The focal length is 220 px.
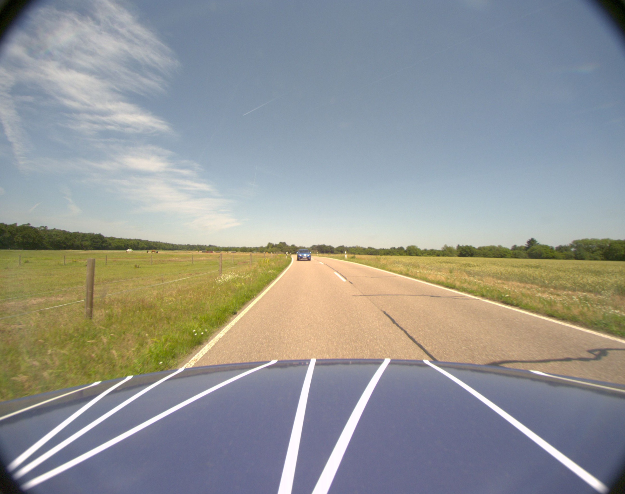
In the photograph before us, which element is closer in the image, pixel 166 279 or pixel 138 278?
pixel 166 279

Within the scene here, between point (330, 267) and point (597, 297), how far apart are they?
14384 mm

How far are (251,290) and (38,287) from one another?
1396cm

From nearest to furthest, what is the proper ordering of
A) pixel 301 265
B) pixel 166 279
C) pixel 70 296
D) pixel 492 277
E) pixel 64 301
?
1. pixel 64 301
2. pixel 70 296
3. pixel 166 279
4. pixel 492 277
5. pixel 301 265

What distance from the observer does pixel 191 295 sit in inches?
290

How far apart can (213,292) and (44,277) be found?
20741 mm

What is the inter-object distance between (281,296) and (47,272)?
93.5 ft

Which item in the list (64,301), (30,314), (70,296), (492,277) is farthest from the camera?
(492,277)

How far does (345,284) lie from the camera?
996 centimetres

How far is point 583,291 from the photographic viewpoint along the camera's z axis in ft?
32.5

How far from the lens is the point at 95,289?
11.7 meters

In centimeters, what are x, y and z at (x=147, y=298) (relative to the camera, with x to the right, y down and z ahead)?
(-623, 182, 823)

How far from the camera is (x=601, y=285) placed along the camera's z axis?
32.6ft

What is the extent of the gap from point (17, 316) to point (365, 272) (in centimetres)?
1472

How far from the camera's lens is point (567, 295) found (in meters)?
9.60

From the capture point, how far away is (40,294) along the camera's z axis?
399 inches

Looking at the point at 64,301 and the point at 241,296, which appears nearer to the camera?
the point at 241,296

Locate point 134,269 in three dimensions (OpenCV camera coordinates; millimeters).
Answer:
(-20813, 2270, 25446)

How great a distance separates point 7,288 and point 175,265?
16.3 m

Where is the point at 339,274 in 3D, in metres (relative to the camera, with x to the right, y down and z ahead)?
(1.61, 1.56, 13.56)

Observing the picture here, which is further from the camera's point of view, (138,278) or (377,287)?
(138,278)

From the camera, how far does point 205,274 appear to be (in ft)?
58.9

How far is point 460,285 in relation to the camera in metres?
8.49
